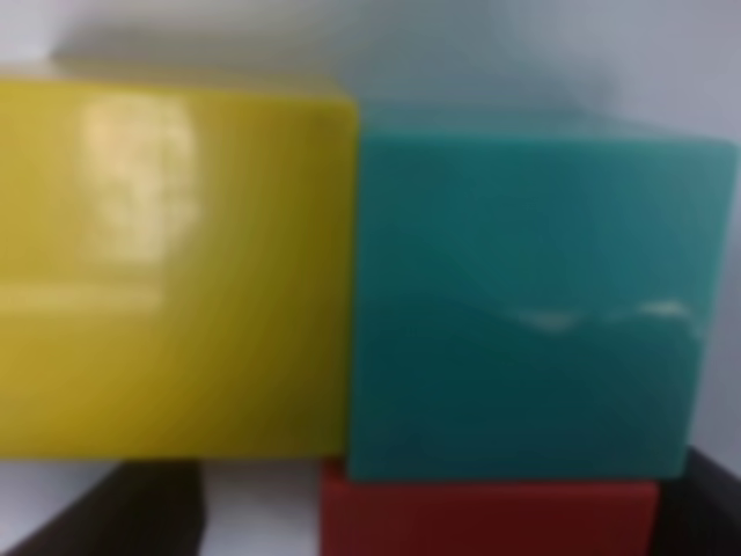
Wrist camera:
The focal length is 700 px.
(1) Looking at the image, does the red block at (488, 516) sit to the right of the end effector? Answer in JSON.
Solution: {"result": true}
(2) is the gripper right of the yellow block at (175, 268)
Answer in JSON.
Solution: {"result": true}
